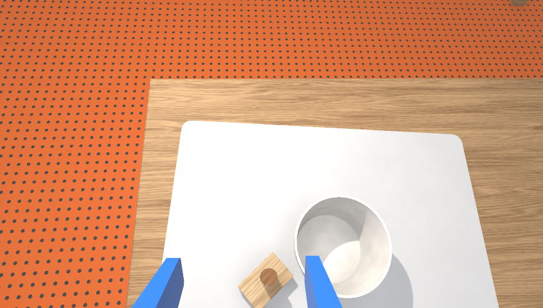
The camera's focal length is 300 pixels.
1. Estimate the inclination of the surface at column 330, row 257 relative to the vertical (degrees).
90
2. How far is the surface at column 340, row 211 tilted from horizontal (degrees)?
81
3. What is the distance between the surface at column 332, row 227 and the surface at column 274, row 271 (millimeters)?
123
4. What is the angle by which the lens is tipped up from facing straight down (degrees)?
22
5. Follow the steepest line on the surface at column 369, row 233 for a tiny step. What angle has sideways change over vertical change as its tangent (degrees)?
8
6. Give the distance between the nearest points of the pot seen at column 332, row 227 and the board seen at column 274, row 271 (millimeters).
13
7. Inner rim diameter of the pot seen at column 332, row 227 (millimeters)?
119
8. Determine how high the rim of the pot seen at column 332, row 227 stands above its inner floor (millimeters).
76
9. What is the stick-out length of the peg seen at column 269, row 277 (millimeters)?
34
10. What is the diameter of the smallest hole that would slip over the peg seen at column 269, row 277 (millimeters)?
21
